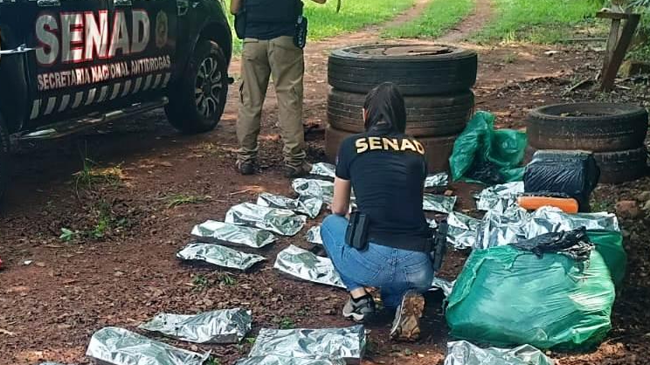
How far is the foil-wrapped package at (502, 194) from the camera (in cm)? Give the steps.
Opposite edges: (476, 201), (524, 190)
Actual size ≈ 31.1 cm
Apparent size = √((524 − 476)² + (201 − 190)²) = 49 px
Focal length ≈ 970 px
Distance = focal length × actual size ÷ apparent size = 970 × 31.1 ÷ 49 = 615.7 cm
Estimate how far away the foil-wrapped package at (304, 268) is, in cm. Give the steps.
Opposite edges: (274, 260), (344, 287)
Actual size ≈ 41.4 cm
Apparent size = √((344 − 274)² + (287 − 260)²) = 75 px
Distance = focal length × actual size ÷ apparent size = 970 × 41.4 ÷ 75 = 535.4 cm
